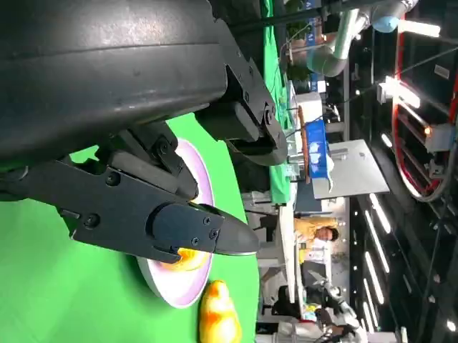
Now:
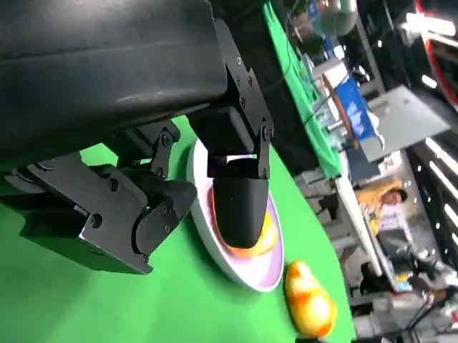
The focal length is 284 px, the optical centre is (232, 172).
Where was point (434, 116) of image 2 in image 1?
[380, 175]
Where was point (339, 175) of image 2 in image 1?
[284, 204]
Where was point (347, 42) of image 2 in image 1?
[331, 80]
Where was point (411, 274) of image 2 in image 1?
[320, 306]
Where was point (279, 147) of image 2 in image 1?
[238, 162]
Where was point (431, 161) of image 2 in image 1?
[366, 211]
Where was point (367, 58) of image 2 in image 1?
[343, 101]
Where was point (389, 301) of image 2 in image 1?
[293, 327]
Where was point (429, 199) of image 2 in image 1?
[355, 243]
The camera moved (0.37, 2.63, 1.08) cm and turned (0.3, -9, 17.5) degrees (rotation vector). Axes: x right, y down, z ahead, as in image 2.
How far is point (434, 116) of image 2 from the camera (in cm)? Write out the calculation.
Same point in image 1: (380, 175)
Lens distortion: small
With the camera's turn undone = (380, 175) rotated by (-0.3, 9, -17.5) degrees = (435, 120)
Disparity in y = 120 - 116 = 4 px, too small to triangulate
Depth by eye ≈ 130.0 cm
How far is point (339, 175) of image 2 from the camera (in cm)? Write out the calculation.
Same point in image 1: (284, 204)
Lens distortion: small
With the camera's turn undone = (284, 204) rotated by (-0.3, 9, -17.5) degrees = (339, 182)
Disparity in y = 182 - 175 = 7 px, too small to triangulate
Depth by eye ≈ 108.4 cm
